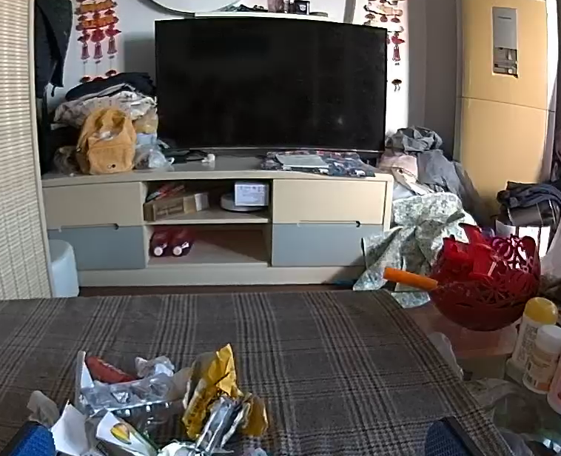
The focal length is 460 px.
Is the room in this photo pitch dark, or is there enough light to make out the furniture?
There is enough light to make out the furniture clearly.
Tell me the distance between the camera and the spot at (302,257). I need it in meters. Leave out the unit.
1.85
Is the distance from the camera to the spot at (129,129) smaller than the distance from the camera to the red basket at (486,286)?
no
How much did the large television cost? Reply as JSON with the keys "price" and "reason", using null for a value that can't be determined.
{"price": null, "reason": "The photo can't show what the television cost, so I can't tell."}
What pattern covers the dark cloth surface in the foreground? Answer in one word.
Plaid
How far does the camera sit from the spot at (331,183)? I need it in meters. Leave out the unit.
1.78
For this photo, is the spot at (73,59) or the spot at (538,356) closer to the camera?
spot at (538,356)
